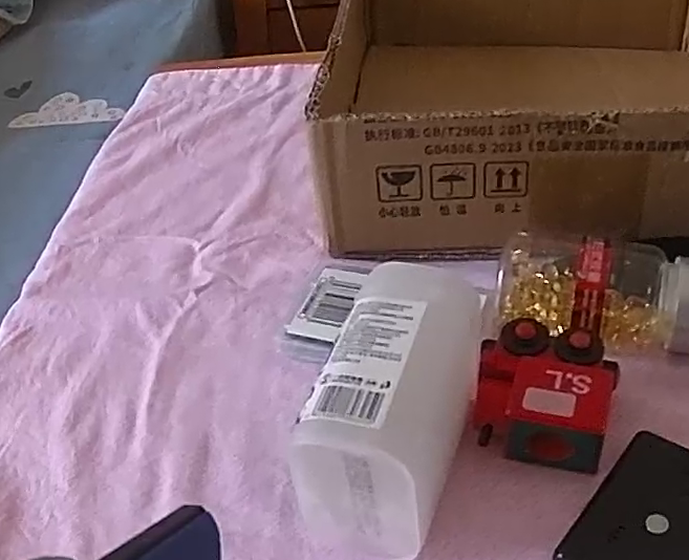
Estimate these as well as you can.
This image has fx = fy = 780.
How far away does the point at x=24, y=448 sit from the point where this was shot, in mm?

Around 306mm.

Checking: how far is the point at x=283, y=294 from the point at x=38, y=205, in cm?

Around 35.0cm.

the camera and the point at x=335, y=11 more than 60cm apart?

Yes.

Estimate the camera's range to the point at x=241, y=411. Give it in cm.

Around 31.0cm.

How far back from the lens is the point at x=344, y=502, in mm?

Around 233mm.

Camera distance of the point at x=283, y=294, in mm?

Around 364mm.

